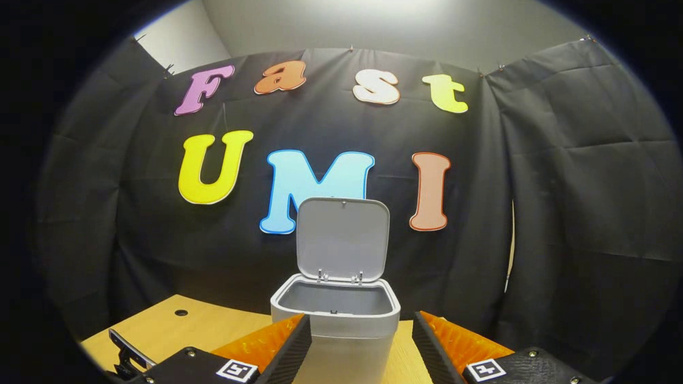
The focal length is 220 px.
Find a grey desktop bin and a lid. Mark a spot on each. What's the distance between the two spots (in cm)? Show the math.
Grey desktop bin: at (337, 291), depth: about 44.9 cm
Lid: at (343, 224), depth: about 43.4 cm
Offset across the image: about 16.4 cm
Depth offset = 44.9 - 43.4 = 1.5 cm
Total distance = sqrt(offset across the image^2 + depth offset^2) = sqrt(16.4^2 + 1.5^2) = 16.5 cm
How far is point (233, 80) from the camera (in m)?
0.612
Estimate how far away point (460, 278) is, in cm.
75.1
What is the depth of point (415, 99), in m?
0.706
